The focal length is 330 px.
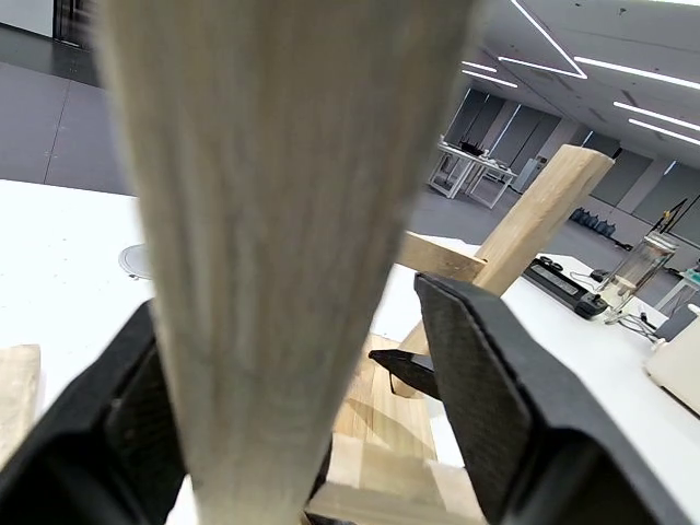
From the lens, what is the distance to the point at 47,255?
272mm

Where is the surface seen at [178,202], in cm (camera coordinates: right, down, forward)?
(-2.0, -0.8, 4.0)

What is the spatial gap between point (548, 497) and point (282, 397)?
0.05 metres

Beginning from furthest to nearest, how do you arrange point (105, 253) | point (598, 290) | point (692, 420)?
1. point (598, 290)
2. point (692, 420)
3. point (105, 253)

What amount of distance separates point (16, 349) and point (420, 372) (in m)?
0.24

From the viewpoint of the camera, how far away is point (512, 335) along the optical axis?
0.211 ft

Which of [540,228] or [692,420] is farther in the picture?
[692,420]

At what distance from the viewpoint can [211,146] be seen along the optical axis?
0.04 m

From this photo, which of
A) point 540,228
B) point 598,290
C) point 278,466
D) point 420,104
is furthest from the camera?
point 598,290

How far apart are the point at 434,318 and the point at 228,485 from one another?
5.9 cm

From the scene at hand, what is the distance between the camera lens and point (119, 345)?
0.06 m

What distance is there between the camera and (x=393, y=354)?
22.8 centimetres

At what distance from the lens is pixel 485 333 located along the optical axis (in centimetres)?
6.4

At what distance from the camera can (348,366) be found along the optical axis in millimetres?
53

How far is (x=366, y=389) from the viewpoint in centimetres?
27.9

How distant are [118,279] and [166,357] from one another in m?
0.28

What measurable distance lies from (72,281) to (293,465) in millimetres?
287

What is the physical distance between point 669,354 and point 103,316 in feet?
2.71

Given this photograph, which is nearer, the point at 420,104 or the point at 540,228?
the point at 420,104

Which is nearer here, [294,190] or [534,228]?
[294,190]

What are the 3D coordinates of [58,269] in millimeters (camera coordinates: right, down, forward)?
(-227, -1, 265)

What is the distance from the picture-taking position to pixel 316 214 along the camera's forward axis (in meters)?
0.04

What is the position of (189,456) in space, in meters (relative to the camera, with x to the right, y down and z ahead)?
(-0.028, 0.034, 0.060)
